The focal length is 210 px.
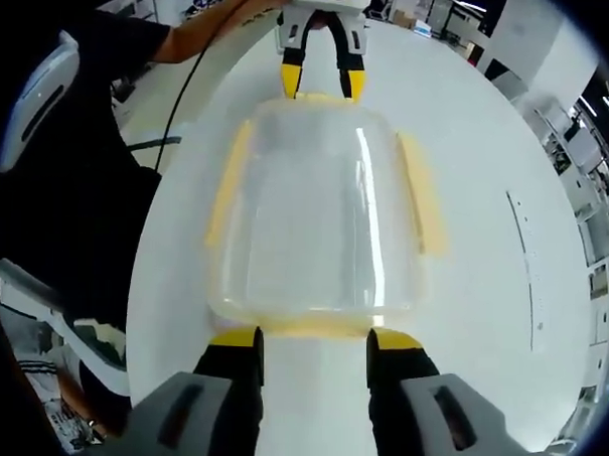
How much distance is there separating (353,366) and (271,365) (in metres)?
0.076

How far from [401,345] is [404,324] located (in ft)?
0.397

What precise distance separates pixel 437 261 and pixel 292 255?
6.41 inches

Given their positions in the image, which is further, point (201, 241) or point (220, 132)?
point (220, 132)

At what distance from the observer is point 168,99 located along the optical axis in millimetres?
1512

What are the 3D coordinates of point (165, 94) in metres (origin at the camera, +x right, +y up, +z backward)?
(-1.506, 1.451, -1.575)

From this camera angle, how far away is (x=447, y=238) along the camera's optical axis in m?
0.218

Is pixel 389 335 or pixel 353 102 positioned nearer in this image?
pixel 389 335

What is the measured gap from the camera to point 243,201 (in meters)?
0.228

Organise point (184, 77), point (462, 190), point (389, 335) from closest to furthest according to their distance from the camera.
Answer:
point (389, 335), point (462, 190), point (184, 77)

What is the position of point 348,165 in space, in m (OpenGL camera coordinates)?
(0.053, 0.077, -0.248)

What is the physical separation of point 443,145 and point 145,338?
0.510 metres

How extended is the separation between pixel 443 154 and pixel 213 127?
0.372 metres

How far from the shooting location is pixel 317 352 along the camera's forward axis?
0.553ft

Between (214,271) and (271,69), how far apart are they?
43.8cm

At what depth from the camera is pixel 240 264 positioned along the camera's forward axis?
0.653ft

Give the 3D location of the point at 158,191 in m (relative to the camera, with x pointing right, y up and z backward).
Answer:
(-0.200, 0.051, -0.238)

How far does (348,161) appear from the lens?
0.251 metres

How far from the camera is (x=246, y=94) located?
33.0cm

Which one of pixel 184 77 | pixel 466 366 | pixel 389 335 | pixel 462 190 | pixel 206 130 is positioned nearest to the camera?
pixel 389 335

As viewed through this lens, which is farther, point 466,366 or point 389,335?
point 466,366

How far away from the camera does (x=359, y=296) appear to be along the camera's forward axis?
18.7 cm

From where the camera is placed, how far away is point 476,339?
0.539 feet
